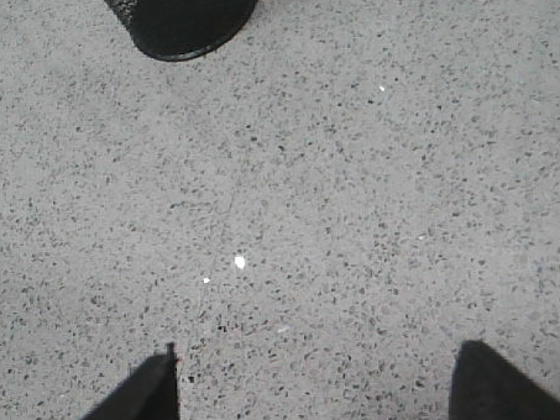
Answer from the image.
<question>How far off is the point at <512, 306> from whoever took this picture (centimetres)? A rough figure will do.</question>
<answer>about 23 cm</answer>
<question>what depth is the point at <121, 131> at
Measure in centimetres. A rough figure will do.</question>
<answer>about 35 cm</answer>
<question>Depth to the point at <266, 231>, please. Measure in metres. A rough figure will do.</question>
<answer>about 0.29 m</answer>
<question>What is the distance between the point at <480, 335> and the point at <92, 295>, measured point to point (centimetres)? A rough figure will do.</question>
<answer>about 18 cm</answer>
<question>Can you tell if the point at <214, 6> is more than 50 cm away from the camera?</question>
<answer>no</answer>
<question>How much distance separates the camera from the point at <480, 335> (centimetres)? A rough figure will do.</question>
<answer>about 23 cm</answer>
